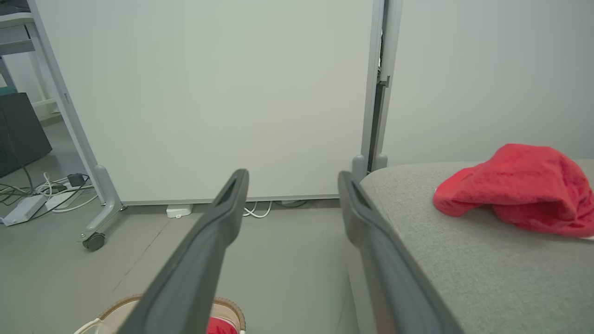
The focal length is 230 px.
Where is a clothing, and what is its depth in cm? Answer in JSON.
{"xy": [514, 188], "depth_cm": 24.1}
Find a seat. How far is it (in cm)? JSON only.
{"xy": [445, 259], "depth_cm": 26.1}
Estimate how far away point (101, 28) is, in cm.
61.9
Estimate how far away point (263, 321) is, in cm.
54.0
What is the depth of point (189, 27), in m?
0.620
